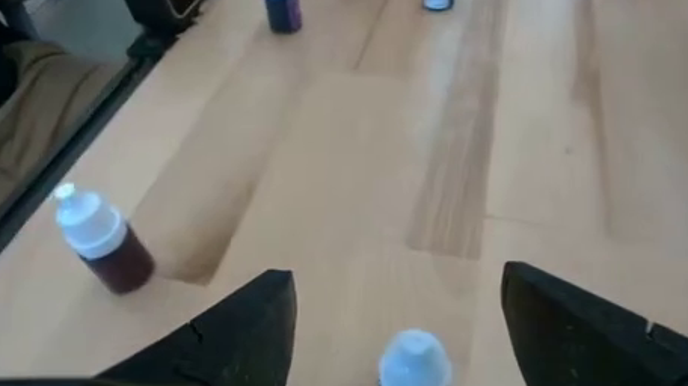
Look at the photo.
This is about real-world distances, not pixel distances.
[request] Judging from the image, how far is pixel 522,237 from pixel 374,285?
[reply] 59 mm
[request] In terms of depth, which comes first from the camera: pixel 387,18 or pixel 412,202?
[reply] pixel 412,202
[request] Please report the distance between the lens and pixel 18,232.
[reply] 204 mm
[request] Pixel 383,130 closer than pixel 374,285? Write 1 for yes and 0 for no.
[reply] 0
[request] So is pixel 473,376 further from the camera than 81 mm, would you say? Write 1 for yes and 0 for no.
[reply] 1
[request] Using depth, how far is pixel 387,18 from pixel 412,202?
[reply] 138 mm
